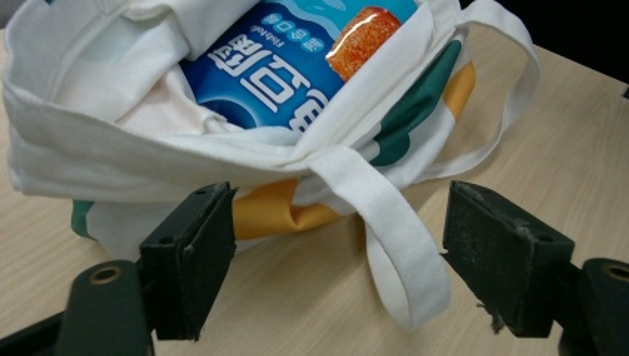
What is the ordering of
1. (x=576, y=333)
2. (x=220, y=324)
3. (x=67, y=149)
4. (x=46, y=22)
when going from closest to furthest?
(x=576, y=333) → (x=67, y=149) → (x=46, y=22) → (x=220, y=324)

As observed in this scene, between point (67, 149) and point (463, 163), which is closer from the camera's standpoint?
point (67, 149)

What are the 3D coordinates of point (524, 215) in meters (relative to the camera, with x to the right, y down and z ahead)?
(0.050, 0.009, 0.076)

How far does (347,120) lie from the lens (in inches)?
7.44

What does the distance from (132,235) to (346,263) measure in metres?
0.131

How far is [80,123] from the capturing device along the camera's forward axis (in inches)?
4.51

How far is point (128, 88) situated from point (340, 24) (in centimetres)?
15.8

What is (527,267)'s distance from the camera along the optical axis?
6.8 cm

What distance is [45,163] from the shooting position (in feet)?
0.408

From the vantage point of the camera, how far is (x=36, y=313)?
0.596 ft

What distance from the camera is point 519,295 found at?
0.070 meters

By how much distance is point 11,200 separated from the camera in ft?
0.734

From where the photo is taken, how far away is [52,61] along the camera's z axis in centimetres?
15.5

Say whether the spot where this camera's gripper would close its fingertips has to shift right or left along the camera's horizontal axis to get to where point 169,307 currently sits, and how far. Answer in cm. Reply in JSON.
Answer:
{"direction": "left", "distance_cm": 4.0}

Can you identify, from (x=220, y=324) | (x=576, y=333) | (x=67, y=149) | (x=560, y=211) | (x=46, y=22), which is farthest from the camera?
(x=560, y=211)

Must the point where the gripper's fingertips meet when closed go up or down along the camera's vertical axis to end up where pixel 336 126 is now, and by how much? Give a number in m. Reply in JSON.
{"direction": "up", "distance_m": 0.037}

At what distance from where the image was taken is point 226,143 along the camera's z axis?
0.529ft

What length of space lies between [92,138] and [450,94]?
23.4cm

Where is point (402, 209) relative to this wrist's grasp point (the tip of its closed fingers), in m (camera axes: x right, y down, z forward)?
(0.028, 0.006, 0.023)

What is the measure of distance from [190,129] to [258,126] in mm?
43

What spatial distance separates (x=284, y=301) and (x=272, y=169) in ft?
0.332

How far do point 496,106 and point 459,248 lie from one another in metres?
0.319

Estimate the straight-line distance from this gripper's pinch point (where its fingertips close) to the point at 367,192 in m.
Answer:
0.027

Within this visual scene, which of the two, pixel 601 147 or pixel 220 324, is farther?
pixel 601 147

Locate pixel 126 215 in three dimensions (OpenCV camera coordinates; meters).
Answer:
(-0.097, 0.019, 0.165)

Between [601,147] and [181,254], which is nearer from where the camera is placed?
[181,254]

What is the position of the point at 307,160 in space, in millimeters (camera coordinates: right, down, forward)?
(-3, -8, 149)
